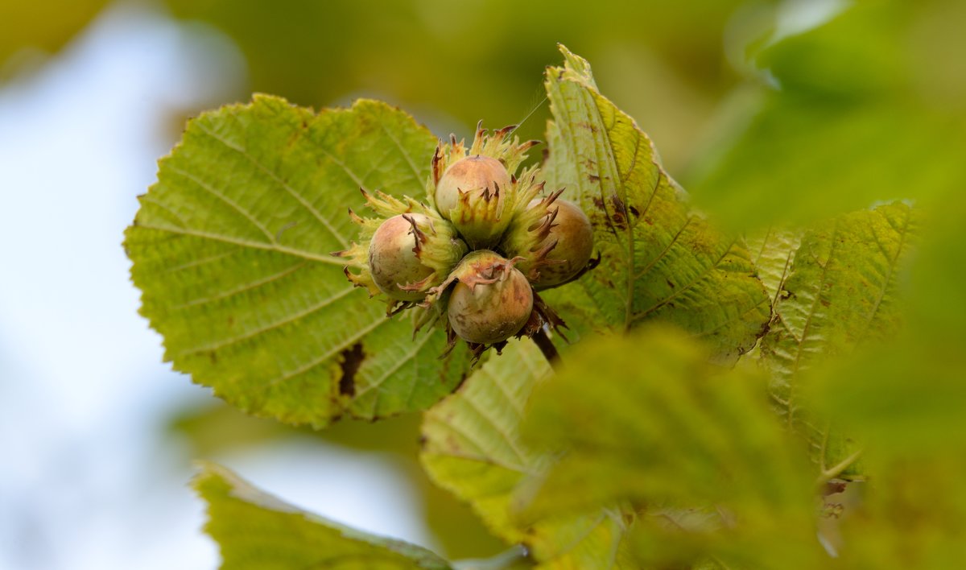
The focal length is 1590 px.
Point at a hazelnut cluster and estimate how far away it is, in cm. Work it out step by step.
Location: (472, 245)
Endpoints: (335, 254), (590, 227)
Apparent size = sqrt((590 - 335)**2 + (254 - 227)**2) = 256 px
Real size ~ 4.6 cm
Distance from the camera = focal length * real size / apparent size = 1590 * 4.6 / 256 = 28.6 cm
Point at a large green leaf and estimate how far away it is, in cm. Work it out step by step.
Location: (284, 264)
Endpoints: (232, 107), (333, 417)
Apparent size = sqrt((333 - 232)**2 + (417 - 107)**2) = 326 px
Real size ~ 7.1 cm
Distance from the camera = focal length * real size / apparent size = 1590 * 7.1 / 326 = 34.6 cm
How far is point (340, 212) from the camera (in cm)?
34.7
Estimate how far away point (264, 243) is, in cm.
35.0
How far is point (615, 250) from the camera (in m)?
0.304
